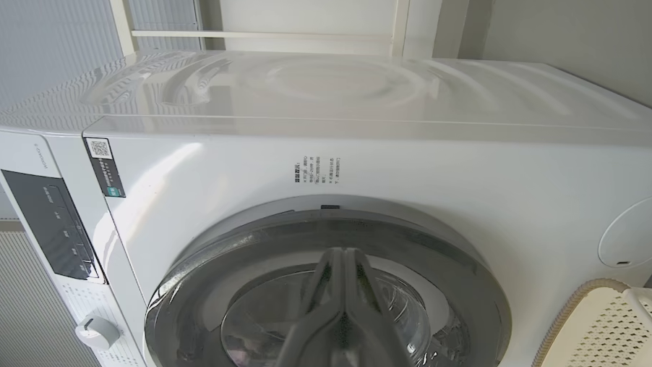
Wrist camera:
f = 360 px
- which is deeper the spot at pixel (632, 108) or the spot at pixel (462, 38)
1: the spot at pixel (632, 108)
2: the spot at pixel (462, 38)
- 2
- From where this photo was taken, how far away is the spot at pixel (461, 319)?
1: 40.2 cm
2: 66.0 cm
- 1
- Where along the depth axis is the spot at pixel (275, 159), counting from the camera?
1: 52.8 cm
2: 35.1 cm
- 2
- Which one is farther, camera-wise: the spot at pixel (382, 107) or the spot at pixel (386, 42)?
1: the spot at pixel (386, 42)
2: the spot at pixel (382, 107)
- 1
